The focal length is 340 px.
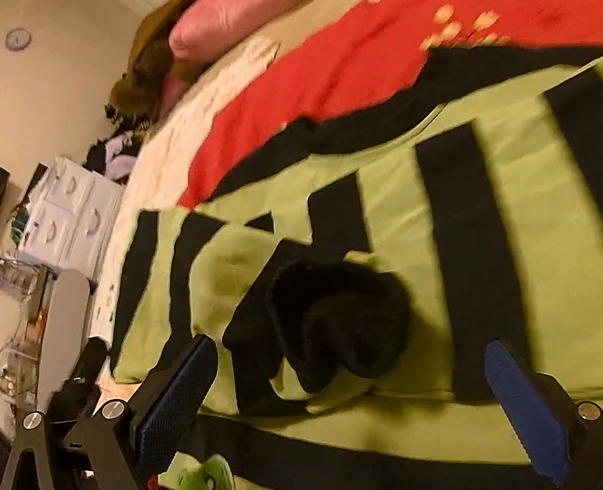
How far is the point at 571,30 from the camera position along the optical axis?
135mm

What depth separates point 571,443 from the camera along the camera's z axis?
44 mm

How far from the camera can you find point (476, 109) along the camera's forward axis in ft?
0.571

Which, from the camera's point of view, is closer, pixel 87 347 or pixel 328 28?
pixel 87 347

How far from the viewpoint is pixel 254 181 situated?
0.313m

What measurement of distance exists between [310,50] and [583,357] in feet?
1.315

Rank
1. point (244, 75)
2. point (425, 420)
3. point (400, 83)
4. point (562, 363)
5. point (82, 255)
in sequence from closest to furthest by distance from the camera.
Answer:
point (562, 363) < point (425, 420) < point (400, 83) < point (244, 75) < point (82, 255)

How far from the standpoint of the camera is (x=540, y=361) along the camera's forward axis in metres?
0.103

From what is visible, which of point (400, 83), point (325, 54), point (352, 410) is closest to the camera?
point (352, 410)

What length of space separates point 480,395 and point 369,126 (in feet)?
0.644

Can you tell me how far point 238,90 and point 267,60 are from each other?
0.073 metres

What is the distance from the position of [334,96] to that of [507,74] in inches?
6.37

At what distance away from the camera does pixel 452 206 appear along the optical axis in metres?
0.167

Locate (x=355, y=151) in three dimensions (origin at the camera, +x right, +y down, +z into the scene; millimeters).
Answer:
(39, -69, 238)

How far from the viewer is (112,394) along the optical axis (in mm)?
471

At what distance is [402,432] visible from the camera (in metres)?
0.140

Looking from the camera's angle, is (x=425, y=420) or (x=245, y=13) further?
(x=245, y=13)

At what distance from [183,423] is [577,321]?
14.9 cm

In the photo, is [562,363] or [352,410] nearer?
[562,363]

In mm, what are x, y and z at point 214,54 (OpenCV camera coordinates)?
(-258, -520, 790)

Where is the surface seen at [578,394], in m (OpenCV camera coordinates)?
(0.107, 0.061, 0.087)

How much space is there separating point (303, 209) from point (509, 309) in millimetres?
165

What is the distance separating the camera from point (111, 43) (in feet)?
6.999
